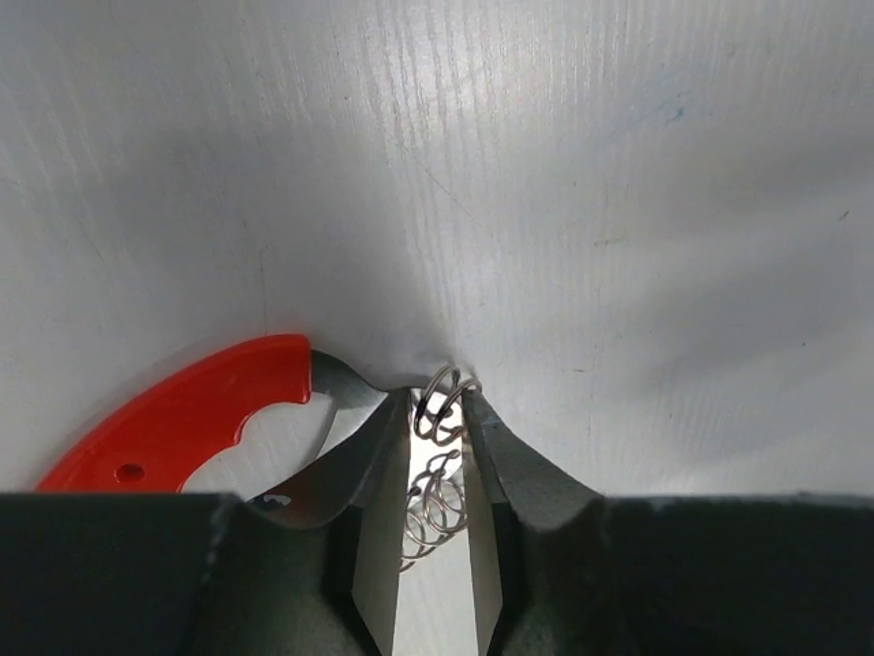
how far to the curved red plastic segment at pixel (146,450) from the fingertips
7.9 centimetres.
